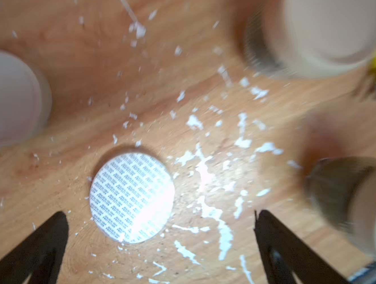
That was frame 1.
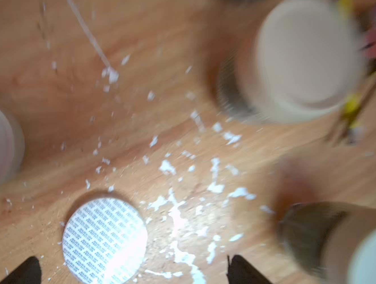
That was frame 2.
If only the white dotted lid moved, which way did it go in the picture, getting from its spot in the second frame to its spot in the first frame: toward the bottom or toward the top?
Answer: toward the top
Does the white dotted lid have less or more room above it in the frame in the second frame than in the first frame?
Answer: more
